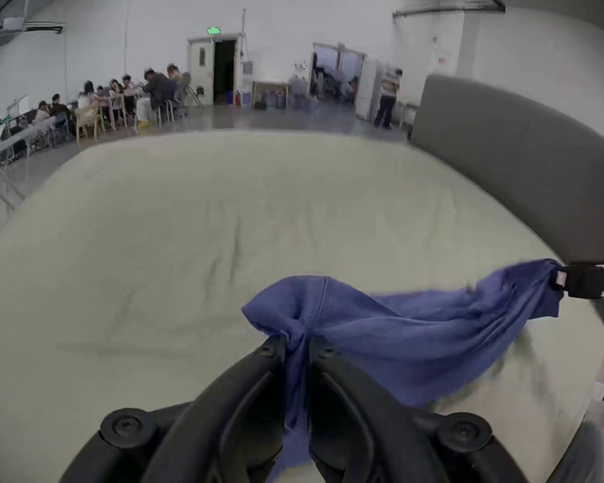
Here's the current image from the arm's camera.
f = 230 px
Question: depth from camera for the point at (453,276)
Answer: Approx. 0.37 m.

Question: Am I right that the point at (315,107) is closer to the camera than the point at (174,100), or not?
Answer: No.

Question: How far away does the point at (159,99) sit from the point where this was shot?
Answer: Approx. 3.22 m.

